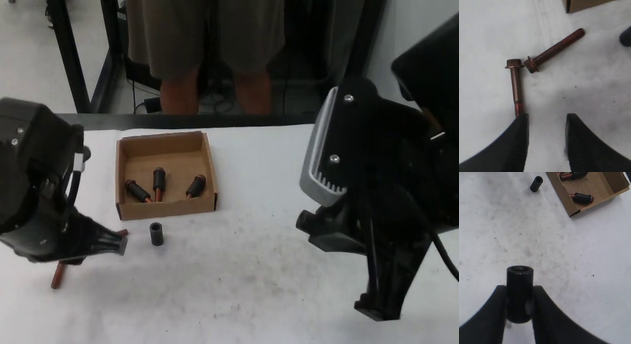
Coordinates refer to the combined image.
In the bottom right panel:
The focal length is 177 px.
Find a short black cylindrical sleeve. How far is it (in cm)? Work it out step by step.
Position in the image: (519, 280)
Opposite edges: (519, 265), (519, 323)
Span in the image = 323 - 265 = 58 px
Actual span ~ 3.6 cm
Depth = focal length * actual span / span in the image = 177 * 3.6 / 58 = 11.0 cm
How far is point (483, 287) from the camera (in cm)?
33.1
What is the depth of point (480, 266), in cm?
33.7
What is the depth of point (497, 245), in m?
0.352
